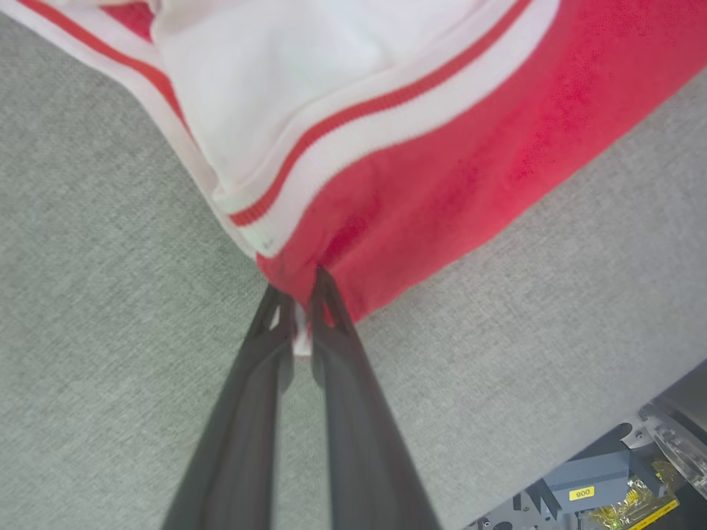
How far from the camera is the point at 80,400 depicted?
12.2 cm

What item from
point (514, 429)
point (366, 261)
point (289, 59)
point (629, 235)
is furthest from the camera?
point (514, 429)

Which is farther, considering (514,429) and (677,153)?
(514,429)

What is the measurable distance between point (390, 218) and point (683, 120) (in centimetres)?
10.5

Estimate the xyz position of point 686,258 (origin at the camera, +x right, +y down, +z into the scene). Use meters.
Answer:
(0.129, -0.003, 0.145)

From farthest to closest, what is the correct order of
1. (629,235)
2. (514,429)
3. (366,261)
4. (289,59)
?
1. (514,429)
2. (629,235)
3. (366,261)
4. (289,59)

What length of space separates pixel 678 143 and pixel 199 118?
155 mm

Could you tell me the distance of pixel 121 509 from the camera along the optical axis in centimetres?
14.1

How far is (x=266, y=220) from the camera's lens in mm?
101

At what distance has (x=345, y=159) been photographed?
0.100 m

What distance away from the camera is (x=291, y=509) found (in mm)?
155

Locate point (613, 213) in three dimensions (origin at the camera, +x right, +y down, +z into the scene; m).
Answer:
(0.090, -0.018, 0.130)

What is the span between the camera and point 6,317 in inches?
4.34

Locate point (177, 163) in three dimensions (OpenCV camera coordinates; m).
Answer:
(-0.053, -0.031, 0.103)

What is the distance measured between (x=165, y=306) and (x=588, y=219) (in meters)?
0.147

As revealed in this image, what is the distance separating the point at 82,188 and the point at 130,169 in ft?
0.055

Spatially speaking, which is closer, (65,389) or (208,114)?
(208,114)

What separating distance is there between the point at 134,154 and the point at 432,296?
106 mm

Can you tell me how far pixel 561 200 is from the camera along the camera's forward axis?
0.125m

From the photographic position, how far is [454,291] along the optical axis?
130mm

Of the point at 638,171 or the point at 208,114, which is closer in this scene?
the point at 208,114

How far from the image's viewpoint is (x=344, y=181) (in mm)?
103

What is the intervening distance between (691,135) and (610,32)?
0.051 metres
